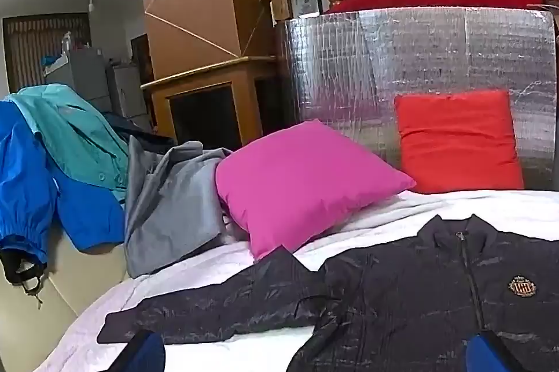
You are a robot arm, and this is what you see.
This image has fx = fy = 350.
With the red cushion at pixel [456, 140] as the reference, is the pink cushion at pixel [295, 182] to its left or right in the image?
left
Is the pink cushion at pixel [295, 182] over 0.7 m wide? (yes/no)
no
